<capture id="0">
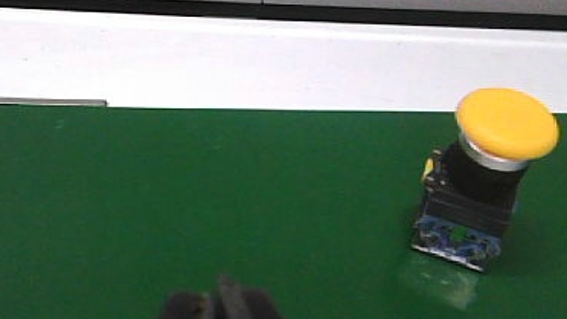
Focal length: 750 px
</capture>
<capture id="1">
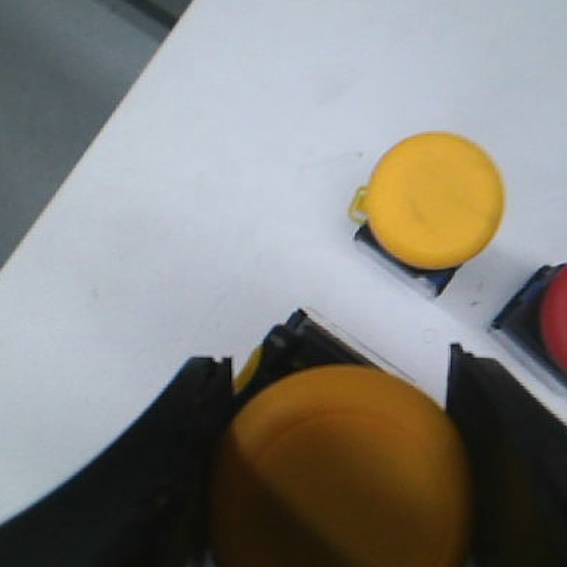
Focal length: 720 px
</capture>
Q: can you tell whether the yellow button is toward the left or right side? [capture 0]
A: right
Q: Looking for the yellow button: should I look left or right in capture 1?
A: right
